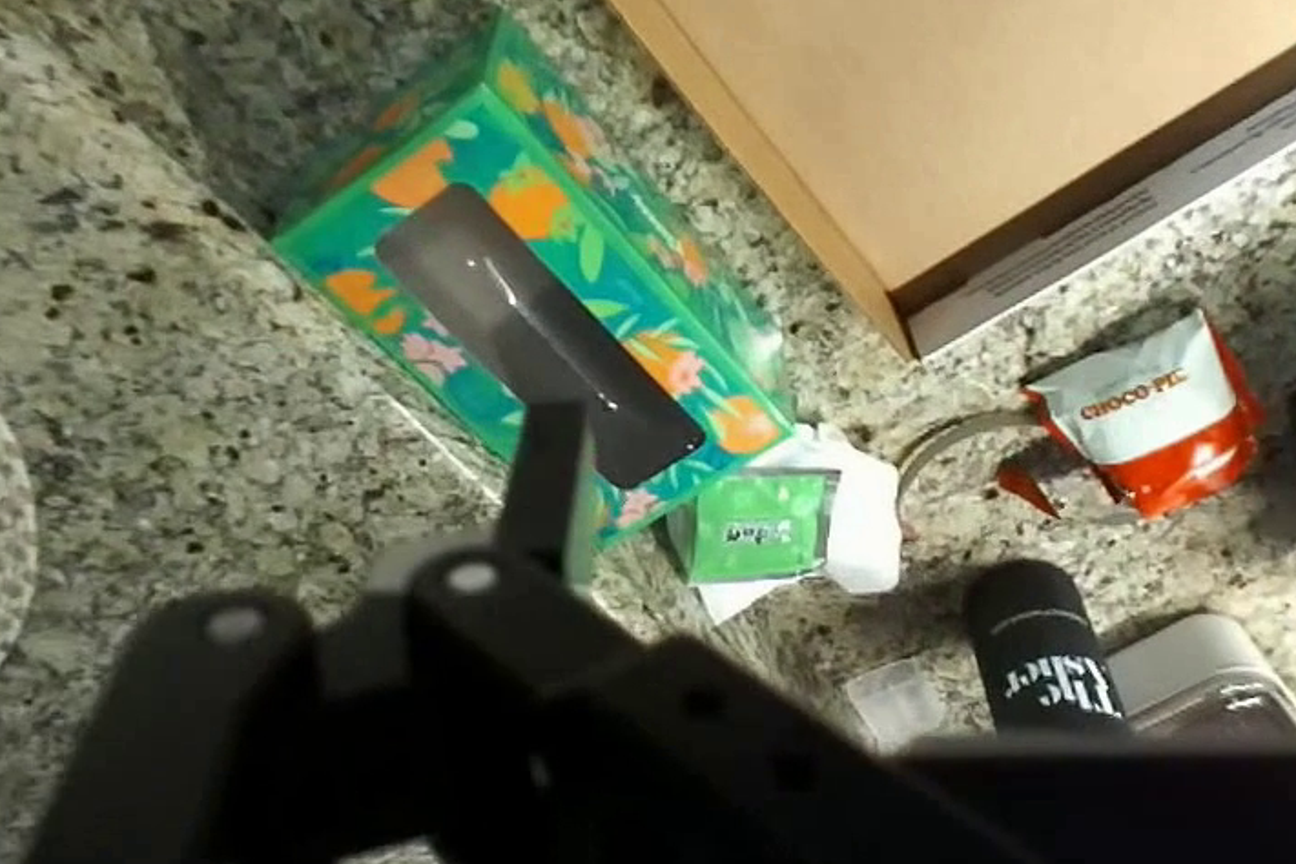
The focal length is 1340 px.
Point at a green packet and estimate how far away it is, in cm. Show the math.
Position in the image: (761, 527)
Edges: (671, 529), (829, 520)
Size in the image = √((829 − 671)² + (529 − 520)²) = 158 px
Actual size ≈ 8.8 cm
Depth = focal length × actual size ÷ size in the image = 1340 × 8.8 ÷ 158 = 74.6 cm
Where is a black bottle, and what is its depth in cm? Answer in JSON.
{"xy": [1039, 648], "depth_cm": 76.2}
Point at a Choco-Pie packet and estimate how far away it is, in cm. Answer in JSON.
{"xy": [1154, 412], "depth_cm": 70.0}
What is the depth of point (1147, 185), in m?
0.667
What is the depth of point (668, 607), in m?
0.720
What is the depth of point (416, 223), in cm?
56.4
